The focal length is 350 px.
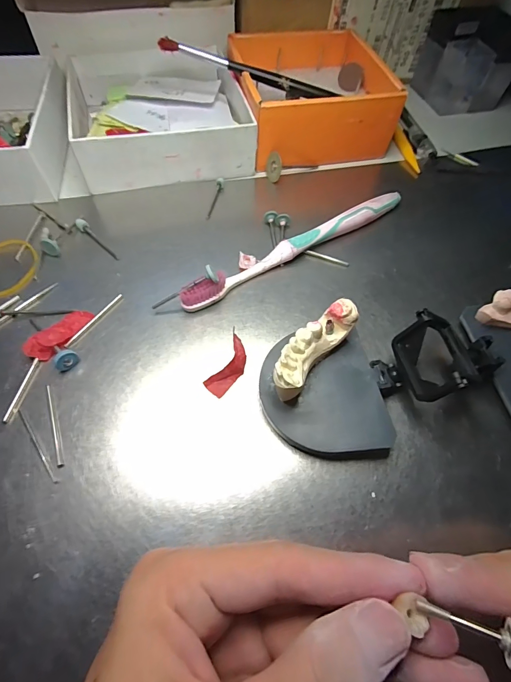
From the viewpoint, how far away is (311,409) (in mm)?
172

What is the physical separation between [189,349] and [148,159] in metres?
0.16

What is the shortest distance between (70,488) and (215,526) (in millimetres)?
69

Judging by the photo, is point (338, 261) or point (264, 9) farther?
point (264, 9)

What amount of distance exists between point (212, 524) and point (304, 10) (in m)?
0.41

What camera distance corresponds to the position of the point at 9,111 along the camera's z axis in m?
0.31

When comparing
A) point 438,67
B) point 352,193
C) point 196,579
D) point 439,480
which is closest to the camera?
point 196,579

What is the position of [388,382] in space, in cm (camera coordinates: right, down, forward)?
(6.8, 2.1, 17.6)

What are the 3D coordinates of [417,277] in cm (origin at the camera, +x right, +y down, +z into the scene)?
(11.0, -4.3, 23.6)

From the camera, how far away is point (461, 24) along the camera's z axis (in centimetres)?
31.5

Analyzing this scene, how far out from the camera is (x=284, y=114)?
254 millimetres

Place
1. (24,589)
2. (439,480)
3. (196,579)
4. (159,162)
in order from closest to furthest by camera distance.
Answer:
(196,579) < (24,589) < (439,480) < (159,162)

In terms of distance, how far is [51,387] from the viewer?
0.18 meters

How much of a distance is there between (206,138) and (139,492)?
9.43 inches

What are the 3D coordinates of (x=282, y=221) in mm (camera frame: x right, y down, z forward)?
(19, -85, 247)

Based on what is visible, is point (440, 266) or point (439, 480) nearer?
point (439, 480)

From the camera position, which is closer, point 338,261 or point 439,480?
point 439,480

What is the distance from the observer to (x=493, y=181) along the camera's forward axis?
0.29 m

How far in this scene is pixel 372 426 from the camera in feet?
0.55

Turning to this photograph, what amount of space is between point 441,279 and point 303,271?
0.311 ft

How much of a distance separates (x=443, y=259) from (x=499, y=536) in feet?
0.57

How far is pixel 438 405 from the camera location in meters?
0.19

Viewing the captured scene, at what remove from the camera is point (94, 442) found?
0.17m
